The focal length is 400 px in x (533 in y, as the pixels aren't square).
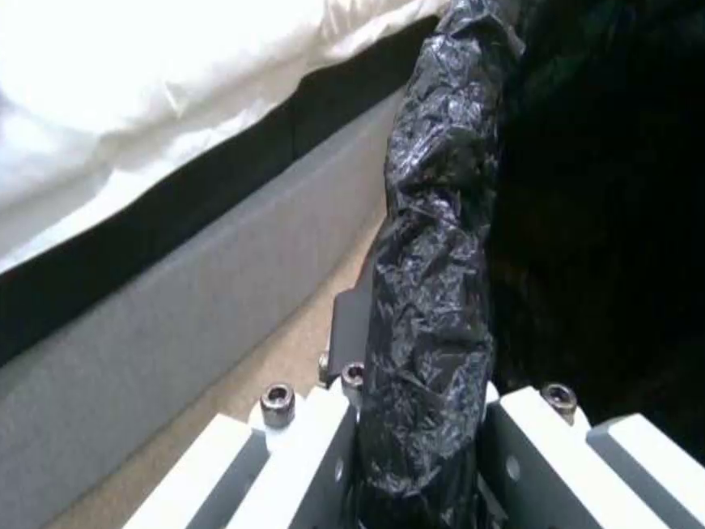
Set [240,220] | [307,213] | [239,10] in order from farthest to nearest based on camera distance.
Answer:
[307,213], [240,220], [239,10]

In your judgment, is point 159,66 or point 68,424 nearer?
point 159,66

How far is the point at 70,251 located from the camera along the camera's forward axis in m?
0.36

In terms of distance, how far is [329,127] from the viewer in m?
0.73

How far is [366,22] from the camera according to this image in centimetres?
65.8

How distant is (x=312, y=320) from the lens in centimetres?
68.3

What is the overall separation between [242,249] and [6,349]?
0.27m

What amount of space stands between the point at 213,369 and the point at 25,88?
370mm

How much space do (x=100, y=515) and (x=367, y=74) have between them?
0.69 m

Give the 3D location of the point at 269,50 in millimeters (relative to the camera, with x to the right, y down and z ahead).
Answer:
(-95, -183, 458)

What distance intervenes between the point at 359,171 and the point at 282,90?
322 millimetres

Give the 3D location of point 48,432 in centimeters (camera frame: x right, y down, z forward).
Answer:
(-31.4, 13.0, 40.8)

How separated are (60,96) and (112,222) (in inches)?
5.40

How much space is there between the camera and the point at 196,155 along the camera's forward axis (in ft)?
1.39

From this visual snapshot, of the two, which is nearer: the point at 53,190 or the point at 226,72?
the point at 53,190

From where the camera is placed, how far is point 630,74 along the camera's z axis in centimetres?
15.6

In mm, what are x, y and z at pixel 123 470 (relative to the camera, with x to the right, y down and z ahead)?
(-282, 190, 485)

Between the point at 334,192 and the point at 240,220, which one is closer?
the point at 240,220

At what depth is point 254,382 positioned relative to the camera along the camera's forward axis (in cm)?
58.4

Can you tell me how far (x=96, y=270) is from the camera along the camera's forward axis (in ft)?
1.29

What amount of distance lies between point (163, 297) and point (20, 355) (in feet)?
0.45

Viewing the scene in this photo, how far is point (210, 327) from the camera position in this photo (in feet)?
1.78

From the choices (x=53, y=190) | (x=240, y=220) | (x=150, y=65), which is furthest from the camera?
(x=240, y=220)
